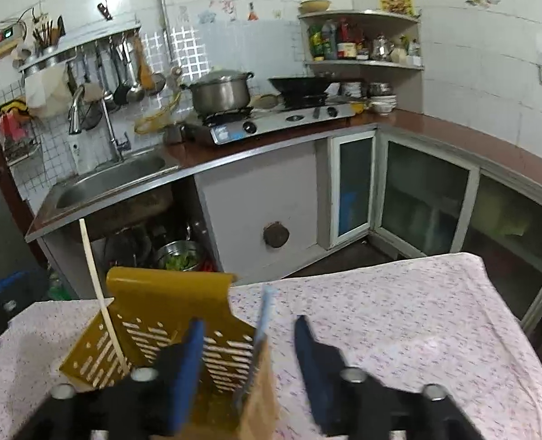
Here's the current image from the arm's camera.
Of the spot at (120, 292) and the spot at (344, 188), which lies nearer to the camera?
Answer: It looks like the spot at (120, 292) is nearer.
Of the spot at (49, 357) and the spot at (295, 63), which lies nearer to the camera?
Answer: It looks like the spot at (49, 357) is nearer.
Of the spot at (436, 195) and the spot at (342, 252), which lies nearer to the camera?
Answer: It looks like the spot at (436, 195) is nearer.
Less than 12 centimeters between the lens and the spot at (111, 393)?
Answer: yes
distance the spot at (120, 292) and the spot at (344, 188)
No need to be exact.
Answer: The distance is about 125 centimeters.
